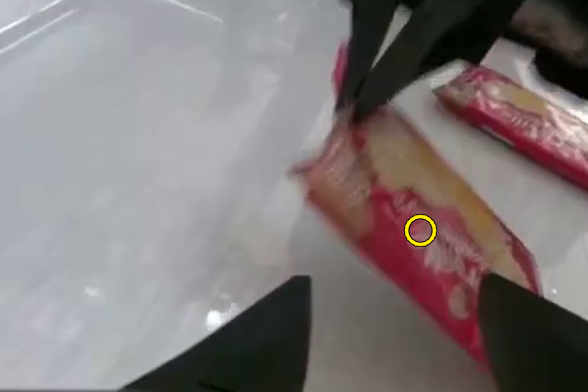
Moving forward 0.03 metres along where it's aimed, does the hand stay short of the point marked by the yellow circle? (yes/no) yes
